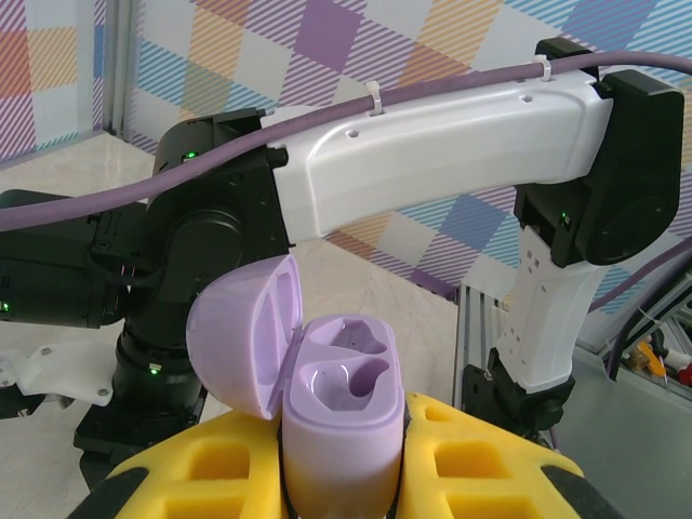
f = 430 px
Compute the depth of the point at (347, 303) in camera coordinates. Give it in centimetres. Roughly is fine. 65 centimetres
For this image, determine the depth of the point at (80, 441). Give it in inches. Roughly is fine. 10 inches
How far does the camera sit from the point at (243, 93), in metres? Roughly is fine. 0.74 metres
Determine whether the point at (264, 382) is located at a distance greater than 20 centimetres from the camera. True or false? False
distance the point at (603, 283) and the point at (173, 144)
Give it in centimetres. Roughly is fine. 76 centimetres
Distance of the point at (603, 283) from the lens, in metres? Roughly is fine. 0.74 metres
